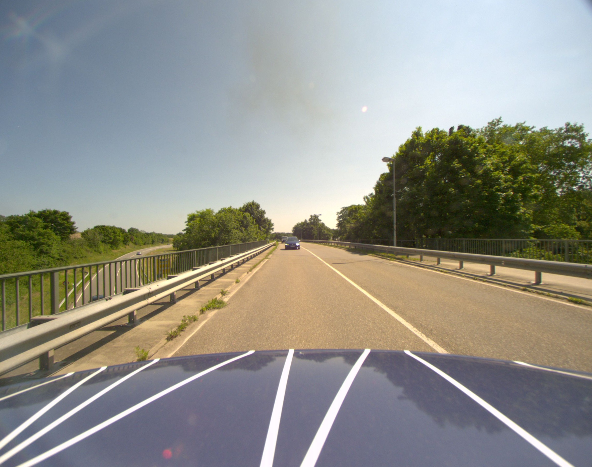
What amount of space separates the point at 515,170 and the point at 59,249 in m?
72.7

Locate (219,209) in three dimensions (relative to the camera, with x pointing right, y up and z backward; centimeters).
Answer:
(-1132, 348, -3303)

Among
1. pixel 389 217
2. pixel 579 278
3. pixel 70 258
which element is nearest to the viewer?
pixel 579 278

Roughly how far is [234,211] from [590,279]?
105 feet

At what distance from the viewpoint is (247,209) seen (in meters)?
43.2

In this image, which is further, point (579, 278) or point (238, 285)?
point (238, 285)

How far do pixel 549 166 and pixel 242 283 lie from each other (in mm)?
34800

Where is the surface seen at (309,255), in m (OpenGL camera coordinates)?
(1.07, -1.85, -18.85)

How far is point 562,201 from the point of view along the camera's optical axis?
2796cm

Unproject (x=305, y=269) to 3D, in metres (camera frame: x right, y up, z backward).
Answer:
(0.46, -1.77, -10.93)

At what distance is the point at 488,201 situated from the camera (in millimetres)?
16170

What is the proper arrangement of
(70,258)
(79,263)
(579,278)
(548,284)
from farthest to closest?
(79,263) → (70,258) → (548,284) → (579,278)

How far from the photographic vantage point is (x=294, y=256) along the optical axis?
18541 mm

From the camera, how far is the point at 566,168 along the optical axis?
25.0m

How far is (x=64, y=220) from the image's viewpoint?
4990 centimetres

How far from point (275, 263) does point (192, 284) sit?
8.67 metres

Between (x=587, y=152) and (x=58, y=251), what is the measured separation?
7828cm

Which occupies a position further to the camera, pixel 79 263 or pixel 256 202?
pixel 79 263

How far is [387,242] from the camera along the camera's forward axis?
2725cm

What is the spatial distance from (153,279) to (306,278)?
16.5 feet

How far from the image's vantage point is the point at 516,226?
54.3ft

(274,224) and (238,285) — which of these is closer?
(238,285)

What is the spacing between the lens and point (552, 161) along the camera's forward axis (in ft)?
88.2
